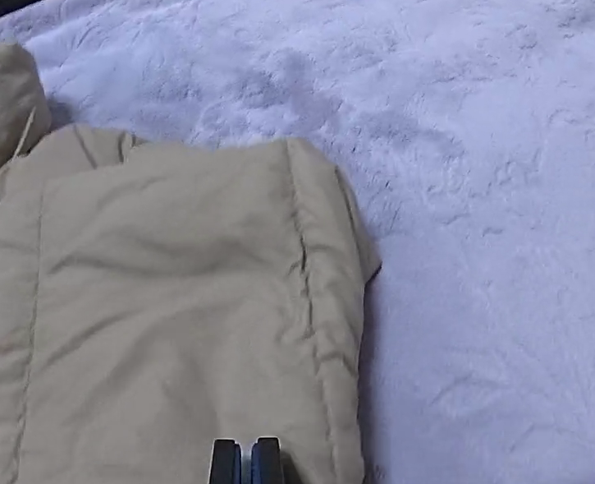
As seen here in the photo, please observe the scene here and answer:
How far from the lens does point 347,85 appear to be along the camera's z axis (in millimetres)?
254

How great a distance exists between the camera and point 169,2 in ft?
1.132

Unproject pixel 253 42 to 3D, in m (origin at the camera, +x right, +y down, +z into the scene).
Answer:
(-0.024, -0.124, 0.295)

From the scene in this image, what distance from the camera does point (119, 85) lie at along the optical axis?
29.2 cm

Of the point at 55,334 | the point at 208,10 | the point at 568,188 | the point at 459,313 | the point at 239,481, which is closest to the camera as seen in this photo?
the point at 239,481

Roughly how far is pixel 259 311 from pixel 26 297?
8.2cm

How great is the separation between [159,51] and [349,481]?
28.4 centimetres

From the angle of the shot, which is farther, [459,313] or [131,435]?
[459,313]

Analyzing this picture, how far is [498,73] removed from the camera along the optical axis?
0.247 meters

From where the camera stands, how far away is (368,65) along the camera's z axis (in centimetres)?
26.2

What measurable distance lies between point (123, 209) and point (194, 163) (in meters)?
0.030

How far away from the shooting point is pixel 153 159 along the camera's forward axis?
185 mm

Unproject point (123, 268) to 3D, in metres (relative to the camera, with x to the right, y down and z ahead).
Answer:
(-0.055, 0.007, 0.154)

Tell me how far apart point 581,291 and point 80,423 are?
179 mm

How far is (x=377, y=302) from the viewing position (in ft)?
0.581

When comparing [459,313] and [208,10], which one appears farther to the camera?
[208,10]

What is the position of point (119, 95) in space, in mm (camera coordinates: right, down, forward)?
(-105, -92, 287)

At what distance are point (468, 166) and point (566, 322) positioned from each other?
0.079 m

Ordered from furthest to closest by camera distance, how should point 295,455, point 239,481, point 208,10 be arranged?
point 208,10, point 295,455, point 239,481

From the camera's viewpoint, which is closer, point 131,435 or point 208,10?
point 131,435

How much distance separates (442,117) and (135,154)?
141 millimetres

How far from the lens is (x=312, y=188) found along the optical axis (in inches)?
6.55

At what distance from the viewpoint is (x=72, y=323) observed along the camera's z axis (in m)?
0.146
